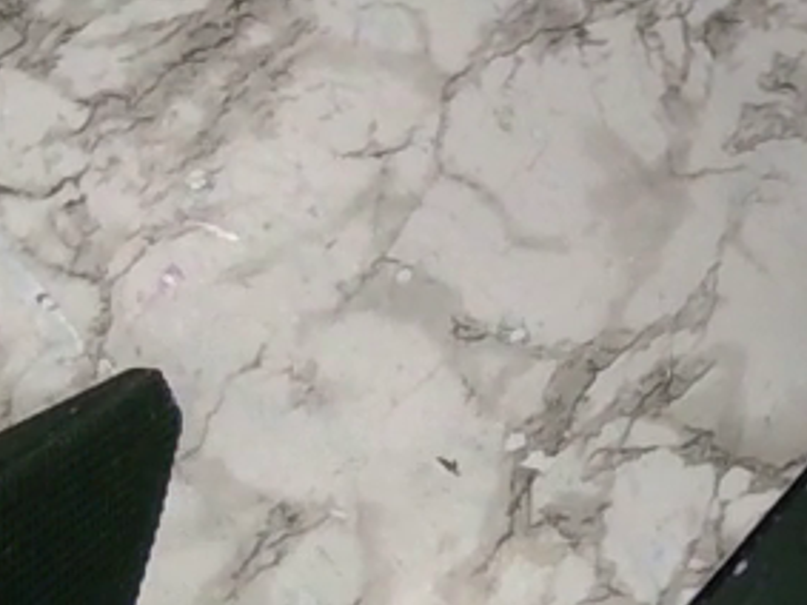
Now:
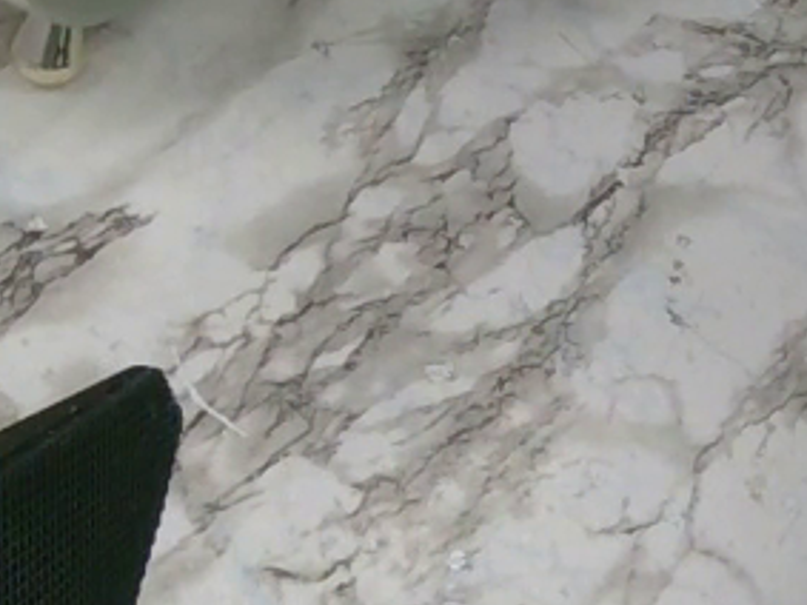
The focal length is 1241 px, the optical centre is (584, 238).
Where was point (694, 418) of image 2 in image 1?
[441, 47]
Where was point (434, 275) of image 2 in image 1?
out of view
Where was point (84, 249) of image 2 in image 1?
out of view
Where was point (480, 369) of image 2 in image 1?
out of view
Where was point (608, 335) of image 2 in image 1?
out of view
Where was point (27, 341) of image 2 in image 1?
out of view
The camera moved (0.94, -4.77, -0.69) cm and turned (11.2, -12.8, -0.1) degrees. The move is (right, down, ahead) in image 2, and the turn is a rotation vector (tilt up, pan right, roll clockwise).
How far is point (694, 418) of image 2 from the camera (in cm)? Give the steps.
Same point in image 1: (441, 47)
Lens distortion: small
Without the rotation = (441, 47) rotated by (-11.2, 12.8, 0.1) degrees = (720, 292)
Parallax in y = 292 - 418 = -126 px
Pixels from centre = 292 - 238 = 54 px
Depth = (focal length * move down - pixels from centre * move ahead) / parallax = (1241 * (-4.77) - 54 * (-0.69)) / (-126) = (-5919.57 - (-37.26)) / (-126) = -5882.31 / (-126) = 46.7 cm
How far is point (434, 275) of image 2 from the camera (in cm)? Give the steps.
Same point in image 1: out of view, so can't triangulate
Depth by eye ~ 46.6 cm
